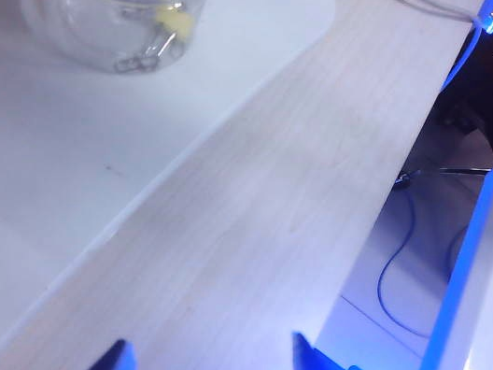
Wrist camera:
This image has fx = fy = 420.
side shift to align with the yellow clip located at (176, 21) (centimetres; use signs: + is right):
-4.6
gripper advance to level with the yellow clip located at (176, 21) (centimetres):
24.2
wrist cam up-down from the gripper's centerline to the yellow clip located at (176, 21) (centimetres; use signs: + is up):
+3.3
